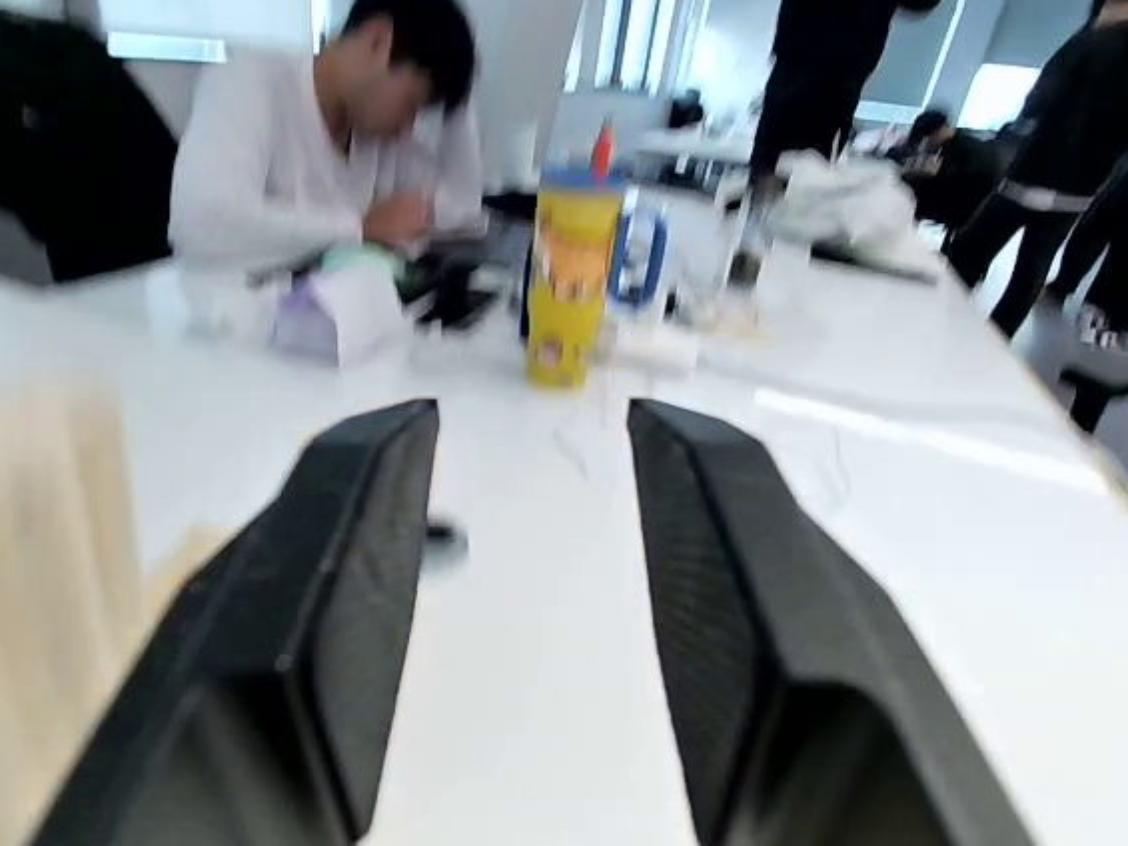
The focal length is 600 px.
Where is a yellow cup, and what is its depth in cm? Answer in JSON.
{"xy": [577, 212], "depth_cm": 55.3}
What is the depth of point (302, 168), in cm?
105.2
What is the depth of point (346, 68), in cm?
102.5
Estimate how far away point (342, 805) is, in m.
0.060
